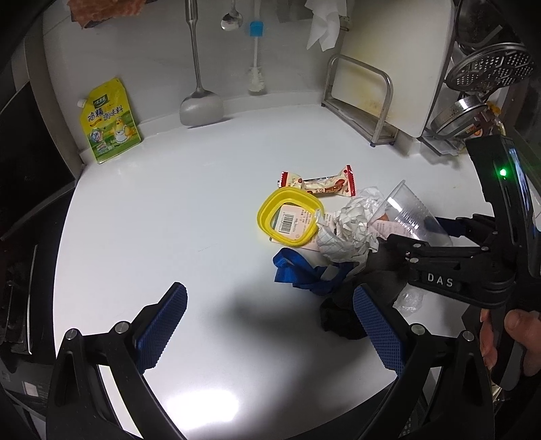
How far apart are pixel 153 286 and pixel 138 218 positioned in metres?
0.114

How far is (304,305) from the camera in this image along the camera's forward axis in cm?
20.6

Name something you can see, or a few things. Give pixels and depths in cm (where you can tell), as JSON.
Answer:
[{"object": "yellow seasoning pouch", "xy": [108, 122], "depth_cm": 30.6}, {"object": "steamer stand", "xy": [487, 78]}, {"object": "metal rack", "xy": [365, 95], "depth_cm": 35.0}, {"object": "dark cloth", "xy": [342, 315], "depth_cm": 17.7}, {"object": "snack wrapper", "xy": [325, 184], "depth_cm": 28.5}, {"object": "white counter", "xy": [169, 210], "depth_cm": 27.2}]

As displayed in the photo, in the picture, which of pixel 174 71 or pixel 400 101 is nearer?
pixel 400 101

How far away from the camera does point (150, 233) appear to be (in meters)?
0.250

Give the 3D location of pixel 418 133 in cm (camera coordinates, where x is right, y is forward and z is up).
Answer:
(27.1, 27.9, 16.9)

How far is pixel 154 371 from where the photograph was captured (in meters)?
0.152

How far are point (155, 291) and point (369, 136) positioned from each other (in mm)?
479

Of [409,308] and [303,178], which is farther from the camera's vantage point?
[303,178]

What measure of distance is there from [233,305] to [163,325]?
133 mm

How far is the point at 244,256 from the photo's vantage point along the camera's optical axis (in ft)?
0.778

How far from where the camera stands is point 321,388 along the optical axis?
154mm

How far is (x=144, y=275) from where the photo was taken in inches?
8.46

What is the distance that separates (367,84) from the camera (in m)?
0.332

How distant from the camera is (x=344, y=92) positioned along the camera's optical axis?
405 millimetres

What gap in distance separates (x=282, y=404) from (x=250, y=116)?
1.709 feet

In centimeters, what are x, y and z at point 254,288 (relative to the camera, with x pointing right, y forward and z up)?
(-1.7, 21.5, -6.6)
